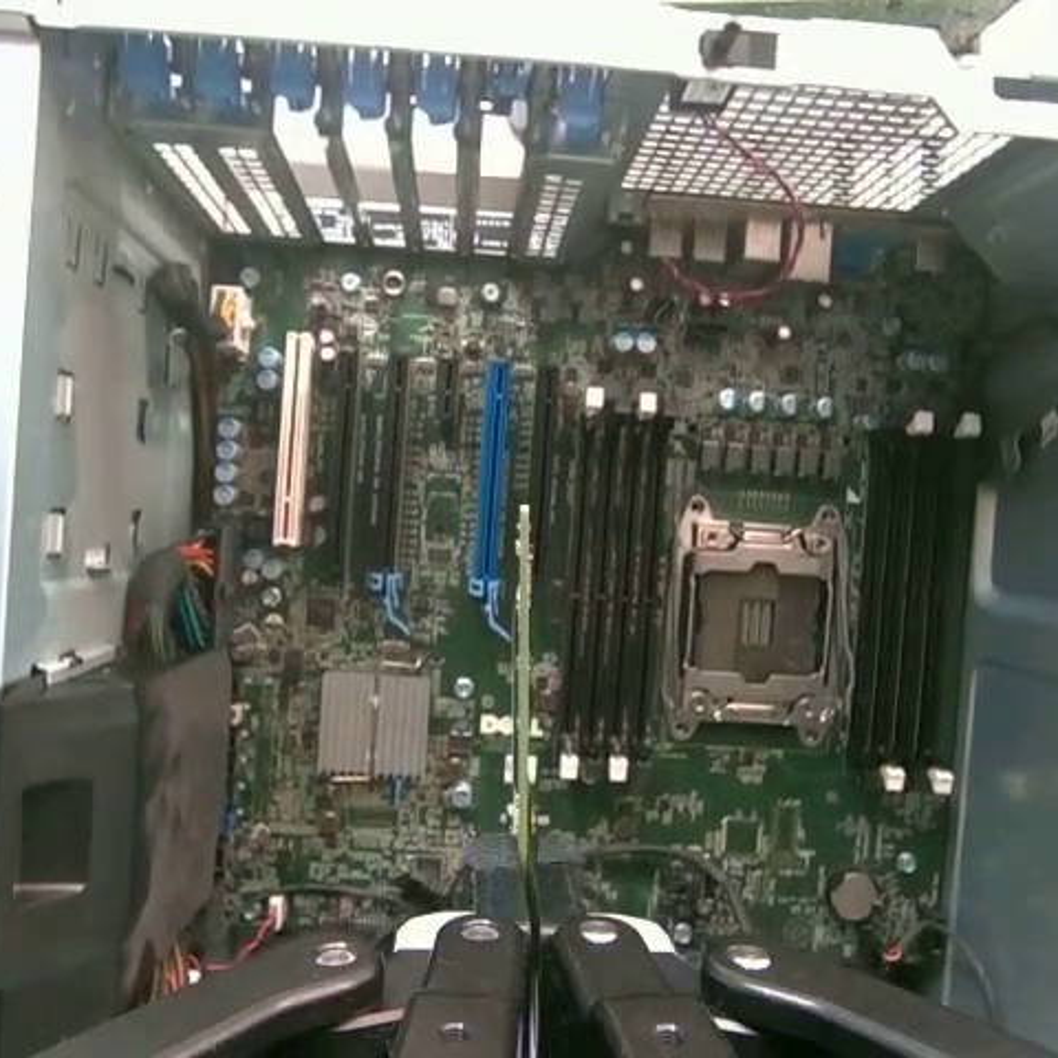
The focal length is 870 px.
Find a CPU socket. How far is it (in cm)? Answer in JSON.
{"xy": [757, 600], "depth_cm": 36.6}
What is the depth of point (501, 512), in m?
0.361
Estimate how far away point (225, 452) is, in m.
0.354
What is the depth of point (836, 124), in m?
0.263
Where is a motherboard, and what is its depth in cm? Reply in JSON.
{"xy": [688, 441], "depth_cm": 36.7}
